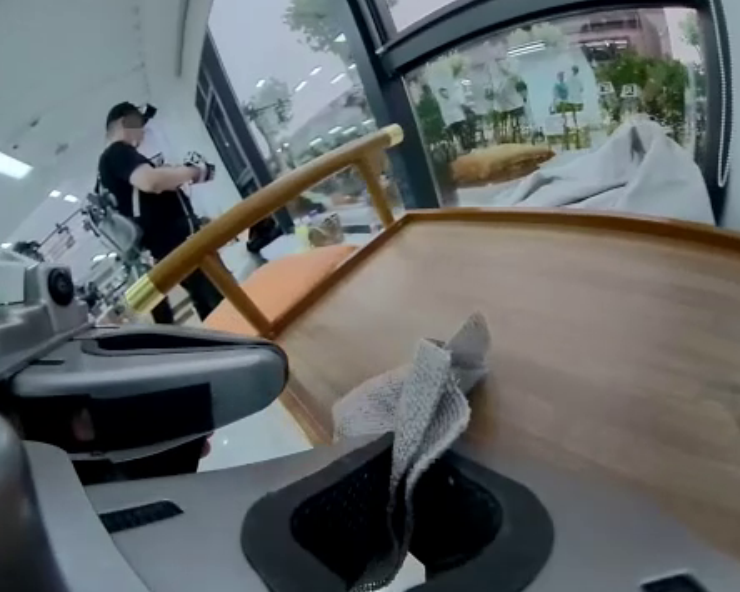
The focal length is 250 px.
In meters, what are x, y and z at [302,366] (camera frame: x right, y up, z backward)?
(-0.062, -0.062, -0.221)

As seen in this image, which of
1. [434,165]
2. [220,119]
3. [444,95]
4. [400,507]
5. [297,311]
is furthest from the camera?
[220,119]

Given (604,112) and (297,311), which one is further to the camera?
(604,112)

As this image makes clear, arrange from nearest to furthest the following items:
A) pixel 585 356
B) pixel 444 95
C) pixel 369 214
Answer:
pixel 585 356
pixel 444 95
pixel 369 214

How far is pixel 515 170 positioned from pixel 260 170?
2.034 m

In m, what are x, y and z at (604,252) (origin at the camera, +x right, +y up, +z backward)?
(0.187, 0.038, -0.152)

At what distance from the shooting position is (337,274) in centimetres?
31.8

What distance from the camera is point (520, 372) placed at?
12.4 cm

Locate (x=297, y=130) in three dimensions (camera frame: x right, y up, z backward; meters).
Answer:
(-0.452, 0.983, -1.366)

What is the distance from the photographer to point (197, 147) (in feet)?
7.848

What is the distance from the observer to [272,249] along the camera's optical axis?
2.171m

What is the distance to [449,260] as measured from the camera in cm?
24.3

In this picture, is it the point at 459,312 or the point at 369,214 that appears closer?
the point at 459,312

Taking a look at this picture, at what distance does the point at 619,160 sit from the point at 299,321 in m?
0.625

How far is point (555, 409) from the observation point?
98 millimetres

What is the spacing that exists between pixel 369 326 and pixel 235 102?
96.15 inches

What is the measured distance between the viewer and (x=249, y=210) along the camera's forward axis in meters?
0.252

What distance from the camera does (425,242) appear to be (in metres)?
0.295

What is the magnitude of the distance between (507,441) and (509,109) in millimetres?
824

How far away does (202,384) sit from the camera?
0.079m

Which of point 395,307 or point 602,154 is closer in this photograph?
point 395,307

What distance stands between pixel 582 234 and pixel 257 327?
34.9 cm

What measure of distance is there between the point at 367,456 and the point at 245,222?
253 mm
